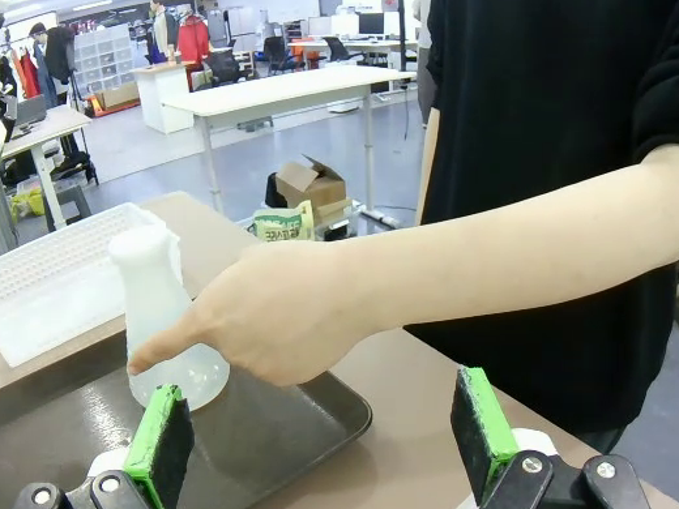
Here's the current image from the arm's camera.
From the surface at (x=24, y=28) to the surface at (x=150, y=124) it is 8.1 ft.
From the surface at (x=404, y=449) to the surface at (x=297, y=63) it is 21.6 ft.
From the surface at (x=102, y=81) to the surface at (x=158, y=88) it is 5.7 ft.
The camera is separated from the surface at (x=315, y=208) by 7.5 ft.
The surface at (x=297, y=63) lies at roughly 20.6 ft from the camera.
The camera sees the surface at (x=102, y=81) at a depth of 18.7 ft.
